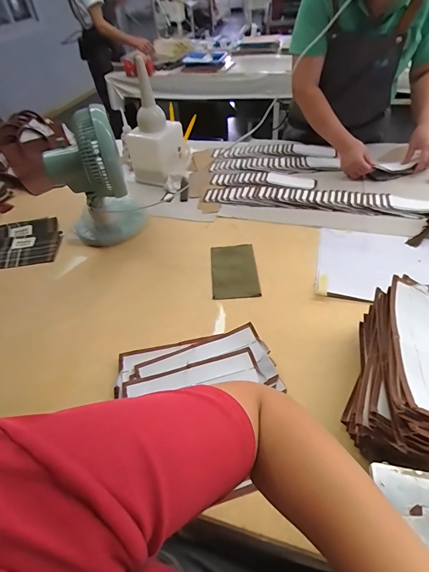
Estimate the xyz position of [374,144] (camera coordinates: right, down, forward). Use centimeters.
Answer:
(59.6, -52.6, 118.9)

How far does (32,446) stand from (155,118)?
1092 millimetres

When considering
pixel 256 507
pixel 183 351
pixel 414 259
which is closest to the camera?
pixel 256 507

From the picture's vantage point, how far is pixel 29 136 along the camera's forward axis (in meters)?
1.335

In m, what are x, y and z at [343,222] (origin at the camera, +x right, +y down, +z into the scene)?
(0.363, -0.178, 0.898)

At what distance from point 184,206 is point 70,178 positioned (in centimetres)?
34.5

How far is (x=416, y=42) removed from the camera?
0.926 meters

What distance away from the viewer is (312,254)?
0.799 metres

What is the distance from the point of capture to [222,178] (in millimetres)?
1114

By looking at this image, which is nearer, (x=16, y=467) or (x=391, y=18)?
(x=16, y=467)

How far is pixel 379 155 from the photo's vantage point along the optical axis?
3.857 feet

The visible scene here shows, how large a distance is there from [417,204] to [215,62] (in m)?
2.070

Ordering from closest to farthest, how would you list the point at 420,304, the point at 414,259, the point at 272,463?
the point at 272,463, the point at 420,304, the point at 414,259

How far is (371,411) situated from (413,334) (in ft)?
0.490

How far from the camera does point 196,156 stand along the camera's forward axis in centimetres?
127.8

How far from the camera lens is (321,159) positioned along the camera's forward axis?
115.6 centimetres

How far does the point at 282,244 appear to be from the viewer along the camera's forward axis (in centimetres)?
84.8

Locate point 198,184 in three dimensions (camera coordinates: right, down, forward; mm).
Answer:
(-56, -353, 1106)

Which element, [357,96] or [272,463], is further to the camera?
[357,96]

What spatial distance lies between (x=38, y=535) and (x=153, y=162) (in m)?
1.200

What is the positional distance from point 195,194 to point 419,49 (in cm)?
79.5

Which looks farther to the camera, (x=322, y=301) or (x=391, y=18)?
(x=391, y=18)

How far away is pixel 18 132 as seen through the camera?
1.303 meters
